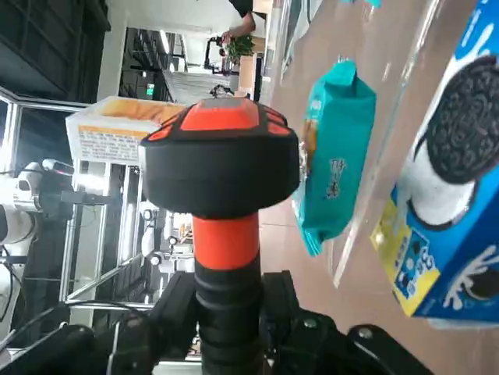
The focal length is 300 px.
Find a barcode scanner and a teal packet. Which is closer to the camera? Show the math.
Barcode scanner: pixel (228, 164), depth ≈ 8.6 cm
Teal packet: pixel (337, 153), depth ≈ 18.2 cm
Comparison: 8.6 < 18.2
Closer to the camera: barcode scanner
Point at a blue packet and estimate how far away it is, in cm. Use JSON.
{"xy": [452, 187], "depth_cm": 12.6}
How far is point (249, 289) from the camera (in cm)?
11.5
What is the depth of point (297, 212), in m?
0.208
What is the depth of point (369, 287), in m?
0.350
